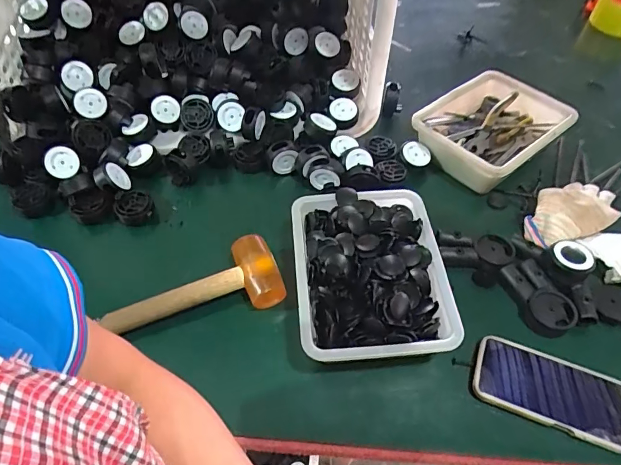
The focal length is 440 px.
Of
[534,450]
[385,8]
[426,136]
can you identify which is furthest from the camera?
[426,136]

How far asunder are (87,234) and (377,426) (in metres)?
0.50

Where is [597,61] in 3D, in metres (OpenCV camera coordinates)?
(0.646, -0.387, 0.981)

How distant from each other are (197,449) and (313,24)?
73.8cm

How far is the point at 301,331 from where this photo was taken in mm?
479

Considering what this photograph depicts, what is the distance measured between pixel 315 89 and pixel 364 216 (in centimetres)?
31.2

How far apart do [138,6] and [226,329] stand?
603mm

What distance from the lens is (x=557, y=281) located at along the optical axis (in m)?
0.57

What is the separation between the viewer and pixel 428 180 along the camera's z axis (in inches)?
28.01

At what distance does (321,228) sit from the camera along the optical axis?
0.58 meters

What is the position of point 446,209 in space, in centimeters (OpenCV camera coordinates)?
(22.1, -3.7, 70.7)

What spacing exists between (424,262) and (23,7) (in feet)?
2.63

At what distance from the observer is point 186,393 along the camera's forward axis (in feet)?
1.20

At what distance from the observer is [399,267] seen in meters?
0.53

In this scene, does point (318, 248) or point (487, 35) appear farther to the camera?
point (487, 35)

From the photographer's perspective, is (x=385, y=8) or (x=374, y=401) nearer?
(x=374, y=401)

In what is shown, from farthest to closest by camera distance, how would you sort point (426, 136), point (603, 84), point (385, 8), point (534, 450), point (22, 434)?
1. point (603, 84)
2. point (426, 136)
3. point (385, 8)
4. point (534, 450)
5. point (22, 434)

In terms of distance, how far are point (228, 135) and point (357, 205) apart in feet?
0.97

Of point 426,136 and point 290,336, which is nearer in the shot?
point 290,336

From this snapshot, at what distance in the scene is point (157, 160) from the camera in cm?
71.8

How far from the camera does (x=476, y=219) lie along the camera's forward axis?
2.295ft

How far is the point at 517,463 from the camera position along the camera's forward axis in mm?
460

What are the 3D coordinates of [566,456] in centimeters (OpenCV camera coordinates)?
(27.6, 24.2, 47.0)
